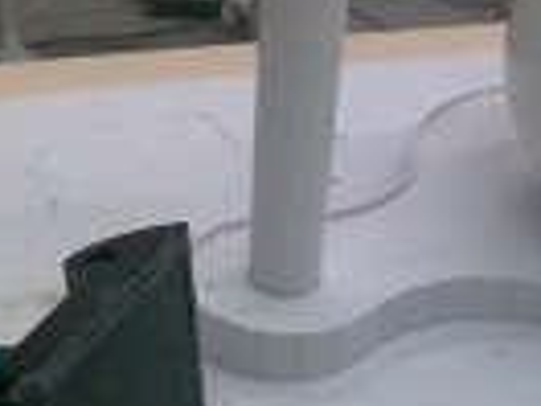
[INFO] the spot at pixel (x=161, y=309) camera depth (centimetres): 9
[INFO] the spot at pixel (x=411, y=149) observed depth (centimetres): 32
[INFO] white post in view: Yes
